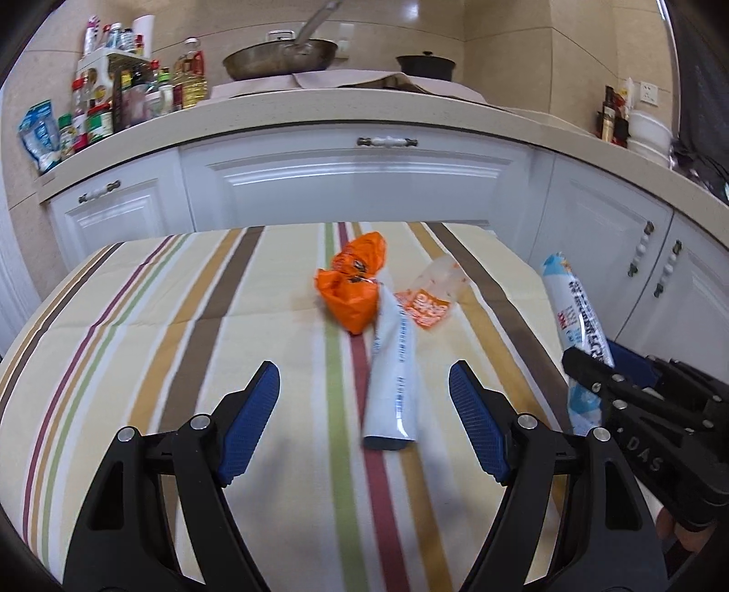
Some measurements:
* **the crumpled orange wrapper at pixel (353,287) or the countertop at pixel (346,109) in front:** the crumpled orange wrapper
* **viewer distance to the tablecloth at pixel (160,319):** 0.23 metres
* **distance between point (254,66) and the tablecloth at pixel (160,319):** 0.62 metres
